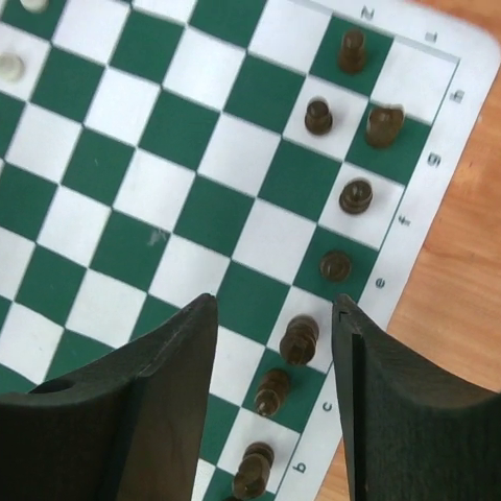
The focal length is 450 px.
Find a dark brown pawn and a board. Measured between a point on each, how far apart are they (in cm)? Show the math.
Dark brown pawn: pixel (352, 54), depth ≈ 23.0 cm
Board: pixel (161, 182), depth ≈ 25.5 cm
Offset in the image plane ≈ 12.2 cm
Depth offset = 25.5 - 23.0 = 2.5 cm
Straight-line distance = sqrt(offset in the image plane^2 + depth offset^2) = sqrt(12.2^2 + 2.5^2) = 12.5 cm
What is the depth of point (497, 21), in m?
0.24
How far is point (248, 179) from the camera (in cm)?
25.1
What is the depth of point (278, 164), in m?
0.25
